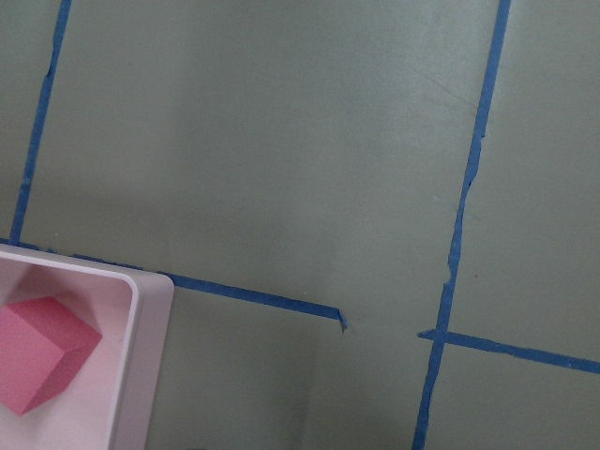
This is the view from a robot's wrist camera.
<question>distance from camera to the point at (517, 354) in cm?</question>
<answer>About 37.5 centimeters.</answer>
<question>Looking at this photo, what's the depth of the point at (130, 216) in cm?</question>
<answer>Approximately 39.9 centimeters.</answer>
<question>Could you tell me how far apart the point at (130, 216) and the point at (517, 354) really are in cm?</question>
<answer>It's about 36.5 centimeters.</answer>
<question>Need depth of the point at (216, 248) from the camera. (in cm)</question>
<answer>Maybe 39.3 centimeters.</answer>
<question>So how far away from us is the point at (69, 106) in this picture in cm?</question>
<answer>Maybe 40.8 centimeters.</answer>
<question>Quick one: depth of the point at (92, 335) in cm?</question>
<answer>The point at (92, 335) sits about 38.4 centimeters away.</answer>
